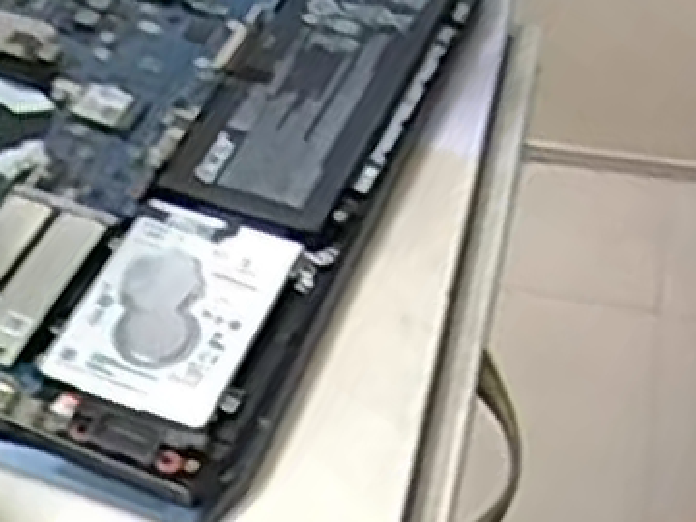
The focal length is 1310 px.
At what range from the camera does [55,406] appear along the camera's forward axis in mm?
481

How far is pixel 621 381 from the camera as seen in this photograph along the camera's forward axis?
1.543 meters

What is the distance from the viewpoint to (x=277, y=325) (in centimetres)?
51.7

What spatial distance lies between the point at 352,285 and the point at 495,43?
203 mm

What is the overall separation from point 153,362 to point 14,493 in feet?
0.236

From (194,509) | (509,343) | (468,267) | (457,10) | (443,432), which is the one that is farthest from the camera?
(509,343)

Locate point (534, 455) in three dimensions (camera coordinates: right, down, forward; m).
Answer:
(0.219, 0.230, 1.577)

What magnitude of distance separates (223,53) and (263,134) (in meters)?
0.063

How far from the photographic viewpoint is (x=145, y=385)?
1.593 ft

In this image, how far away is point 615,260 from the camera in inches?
61.51

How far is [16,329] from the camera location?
50.1 centimetres

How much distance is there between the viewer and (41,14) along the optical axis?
639 mm

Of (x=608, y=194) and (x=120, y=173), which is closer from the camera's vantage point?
(x=120, y=173)

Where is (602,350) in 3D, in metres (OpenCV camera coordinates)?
(0.288, 0.103, 1.534)

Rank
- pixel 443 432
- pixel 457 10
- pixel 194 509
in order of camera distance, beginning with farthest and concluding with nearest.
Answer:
pixel 457 10, pixel 443 432, pixel 194 509

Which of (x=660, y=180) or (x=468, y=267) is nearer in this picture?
(x=468, y=267)

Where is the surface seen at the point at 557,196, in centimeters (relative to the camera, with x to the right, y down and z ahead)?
(24.2, -7.5, 156.1)

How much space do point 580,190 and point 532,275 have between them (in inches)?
5.63

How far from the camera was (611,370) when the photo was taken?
1540 millimetres

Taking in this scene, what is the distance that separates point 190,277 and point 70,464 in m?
0.091

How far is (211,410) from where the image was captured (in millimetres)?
481

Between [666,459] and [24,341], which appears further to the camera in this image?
[666,459]
